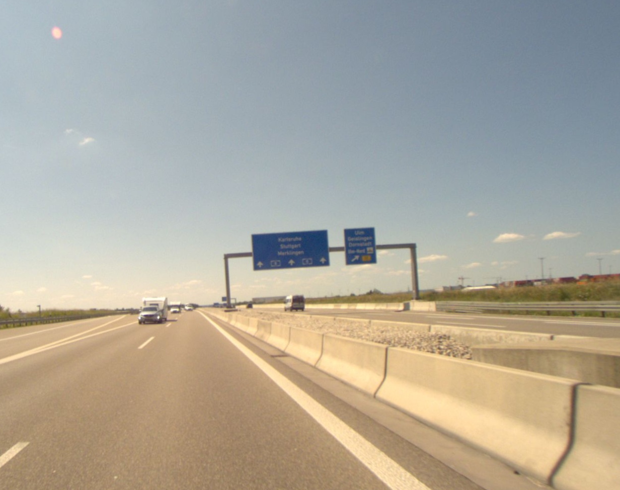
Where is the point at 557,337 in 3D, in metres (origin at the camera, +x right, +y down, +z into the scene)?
(8.05, 3.30, 18.11)

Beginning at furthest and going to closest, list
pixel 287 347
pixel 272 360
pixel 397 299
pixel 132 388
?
pixel 397 299 > pixel 287 347 > pixel 272 360 > pixel 132 388

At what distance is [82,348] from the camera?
638 inches

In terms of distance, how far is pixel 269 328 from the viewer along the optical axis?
17741 mm

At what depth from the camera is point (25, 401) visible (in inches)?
274

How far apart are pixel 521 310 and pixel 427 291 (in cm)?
2184

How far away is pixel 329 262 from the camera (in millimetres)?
55137

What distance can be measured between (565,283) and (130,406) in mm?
38618

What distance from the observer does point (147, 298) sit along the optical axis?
43.8 meters

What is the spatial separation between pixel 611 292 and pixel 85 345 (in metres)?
31.8

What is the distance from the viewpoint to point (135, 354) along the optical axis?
46.9 feet

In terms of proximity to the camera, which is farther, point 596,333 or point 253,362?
point 596,333

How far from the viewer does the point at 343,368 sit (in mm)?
9124

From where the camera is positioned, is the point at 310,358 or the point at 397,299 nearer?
the point at 310,358

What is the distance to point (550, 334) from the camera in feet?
63.1

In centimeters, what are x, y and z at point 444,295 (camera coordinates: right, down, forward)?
(1344, 569, 5413)

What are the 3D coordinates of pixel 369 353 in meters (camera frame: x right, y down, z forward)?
(0.91, 1.82, 7.98)

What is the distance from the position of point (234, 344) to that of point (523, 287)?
31652mm

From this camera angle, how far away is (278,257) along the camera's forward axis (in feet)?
176

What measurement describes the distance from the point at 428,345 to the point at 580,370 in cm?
546

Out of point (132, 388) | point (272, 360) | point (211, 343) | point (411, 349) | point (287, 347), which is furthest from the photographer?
point (211, 343)

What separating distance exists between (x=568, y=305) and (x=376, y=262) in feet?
75.1

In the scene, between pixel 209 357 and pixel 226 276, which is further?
pixel 226 276
